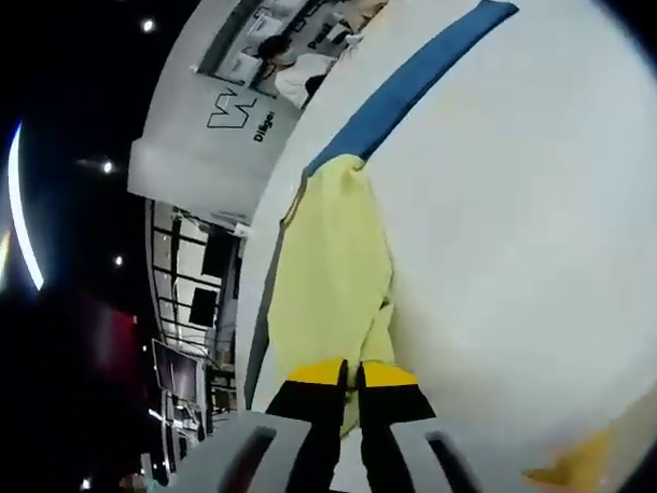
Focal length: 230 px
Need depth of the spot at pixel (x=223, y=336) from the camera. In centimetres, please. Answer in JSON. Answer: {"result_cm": 255.6}
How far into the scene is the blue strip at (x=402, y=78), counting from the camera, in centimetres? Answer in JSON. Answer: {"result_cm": 23.2}
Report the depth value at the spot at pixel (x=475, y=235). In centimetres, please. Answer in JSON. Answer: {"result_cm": 11.1}
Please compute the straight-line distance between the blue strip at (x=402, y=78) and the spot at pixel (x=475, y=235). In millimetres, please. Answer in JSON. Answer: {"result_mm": 252}
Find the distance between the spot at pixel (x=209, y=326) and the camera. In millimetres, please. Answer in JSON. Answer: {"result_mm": 2602}
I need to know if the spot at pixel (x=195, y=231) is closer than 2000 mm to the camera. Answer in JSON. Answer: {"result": false}
